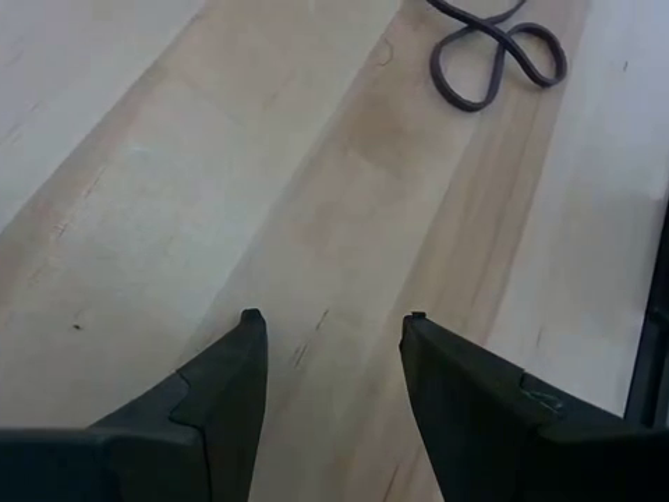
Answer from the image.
- Report the depth value at the spot at pixel x=510, y=108. Reply in plain English.
- About 17.0 cm from the camera.
- what's the real distance the spot at pixel x=174, y=207 to the spot at pixel x=448, y=215
Reply in plain English.
- approx 8.4 cm
- For the spot at pixel x=62, y=233 and the spot at pixel x=448, y=215, whose distance to the camera is larger? Reply in plain English.
- Looks like the spot at pixel x=448, y=215.
- Which has the lower depth value, the spot at pixel x=600, y=188 or the spot at pixel x=335, y=55? Reply in plain English.
- Should be the spot at pixel x=335, y=55.
- Do you think the spot at pixel x=174, y=207 or the spot at pixel x=375, y=67 is closer to the camera? Reply in plain English.
- The spot at pixel x=174, y=207 is closer.
- How distant is the spot at pixel x=335, y=55 from the spot at pixel x=62, y=233? Reply in plain English.
- ~9.3 cm
